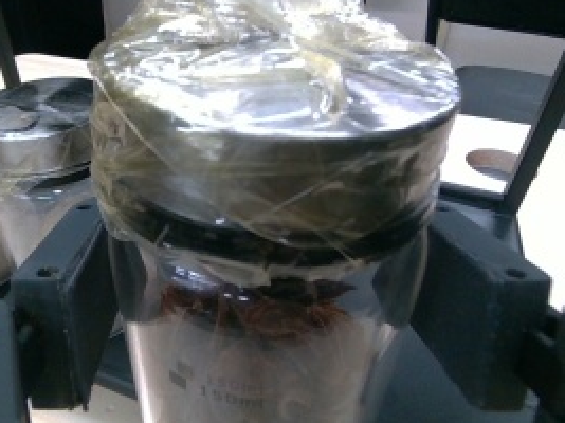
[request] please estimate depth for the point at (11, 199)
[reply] About 16.0 cm.
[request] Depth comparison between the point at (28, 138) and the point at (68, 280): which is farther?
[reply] The point at (28, 138).
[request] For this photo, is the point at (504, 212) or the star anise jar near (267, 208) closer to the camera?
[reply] The star anise jar near (267, 208).
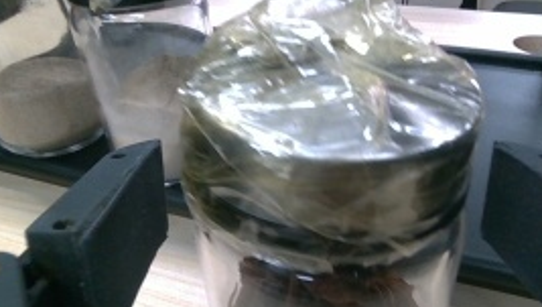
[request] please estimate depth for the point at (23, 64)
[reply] About 22.6 cm.
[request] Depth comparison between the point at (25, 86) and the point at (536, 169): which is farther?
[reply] The point at (25, 86).
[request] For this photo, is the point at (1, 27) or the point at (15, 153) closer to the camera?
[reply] The point at (1, 27).
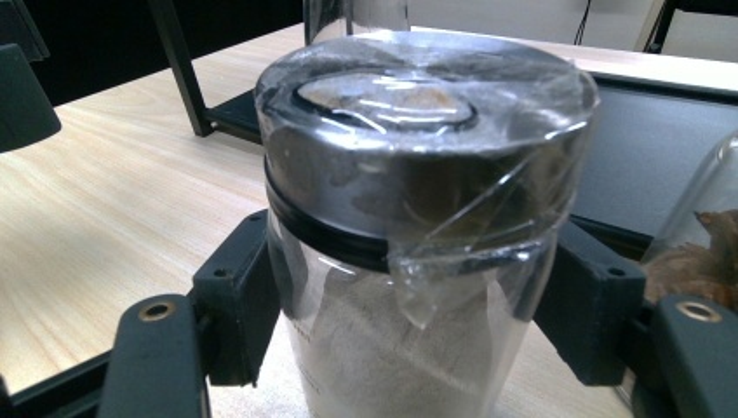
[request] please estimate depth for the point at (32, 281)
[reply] About 18.3 cm.
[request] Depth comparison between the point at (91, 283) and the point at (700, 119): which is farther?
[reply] The point at (700, 119).
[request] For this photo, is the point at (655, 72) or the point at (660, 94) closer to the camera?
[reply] The point at (660, 94).
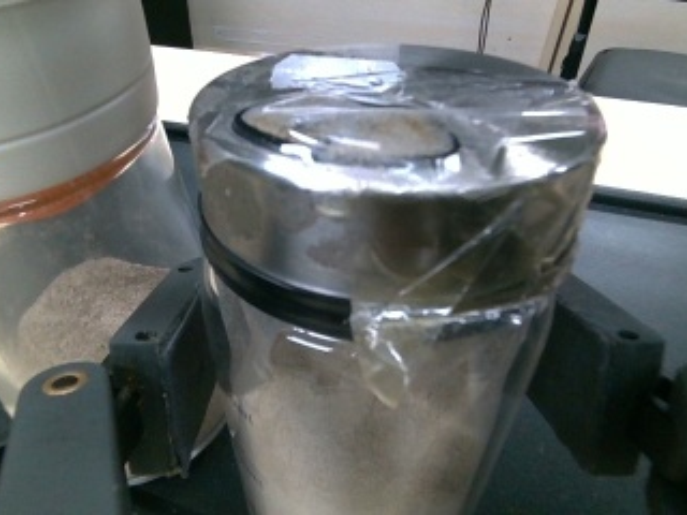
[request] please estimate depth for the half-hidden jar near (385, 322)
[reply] About 5.9 cm.
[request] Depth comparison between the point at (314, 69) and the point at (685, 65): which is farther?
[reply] The point at (685, 65).
